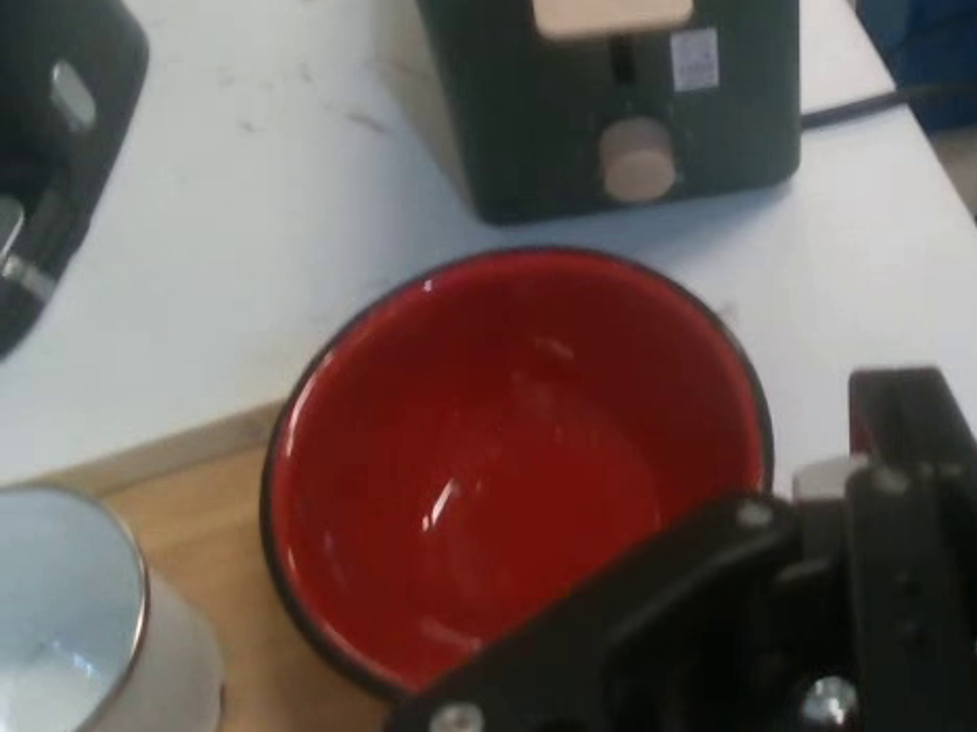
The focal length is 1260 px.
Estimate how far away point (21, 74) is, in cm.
48.3
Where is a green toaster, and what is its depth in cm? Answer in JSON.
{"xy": [607, 1], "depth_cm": 38.7}
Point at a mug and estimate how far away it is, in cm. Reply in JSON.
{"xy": [72, 628], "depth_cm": 40.8}
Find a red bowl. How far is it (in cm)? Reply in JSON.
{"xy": [515, 450], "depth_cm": 44.3}
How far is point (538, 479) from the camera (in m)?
0.439
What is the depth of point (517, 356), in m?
0.445
